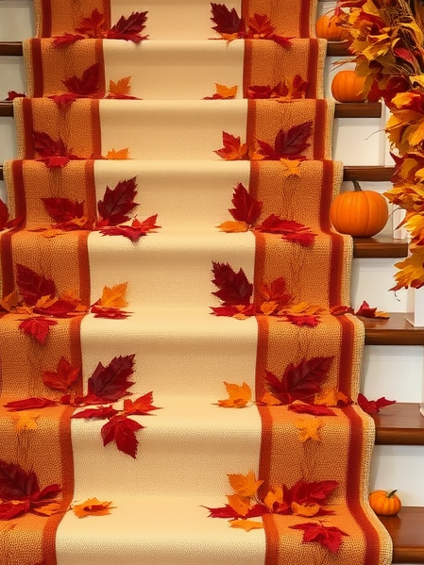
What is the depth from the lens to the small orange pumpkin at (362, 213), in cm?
248.6
